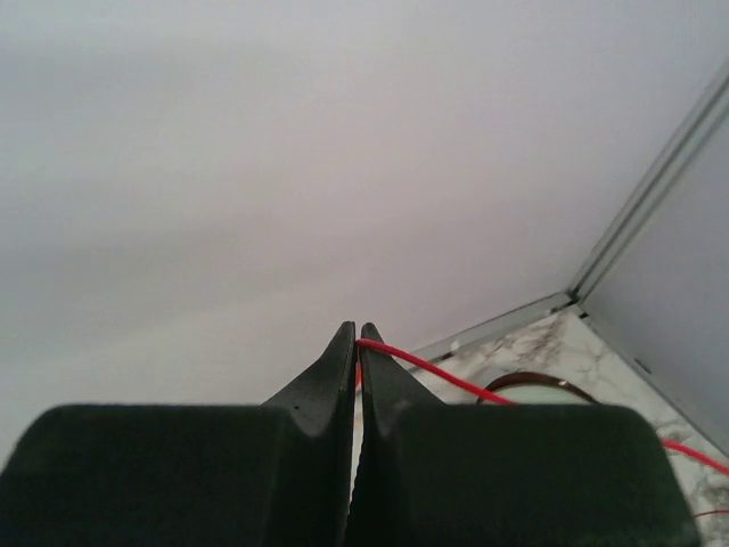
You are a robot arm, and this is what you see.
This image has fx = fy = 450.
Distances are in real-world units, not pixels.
| the point at (x=232, y=87) distance from the point at (x=581, y=269) | 26.7 inches |
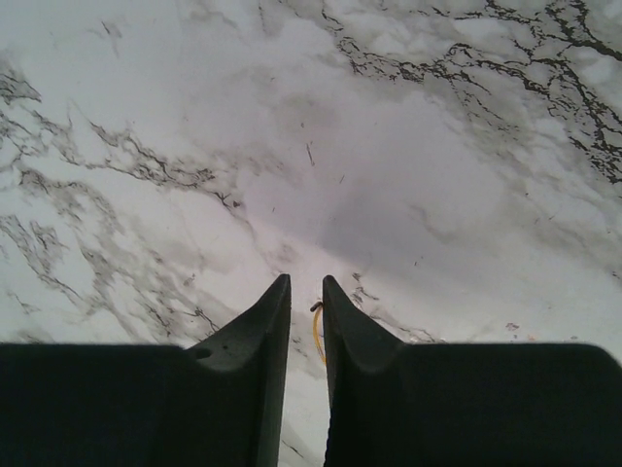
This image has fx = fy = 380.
| the point at (x=346, y=230) distance from the point at (x=496, y=258) | 2.3 inches |
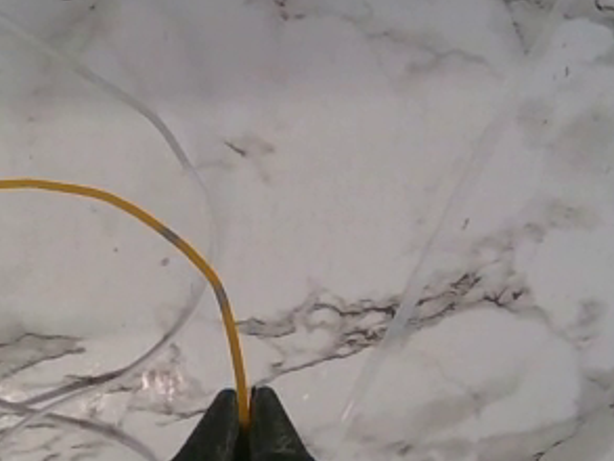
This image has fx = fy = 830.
| the point at (x=258, y=306) distance from the point at (x=342, y=147) | 2.0 inches |
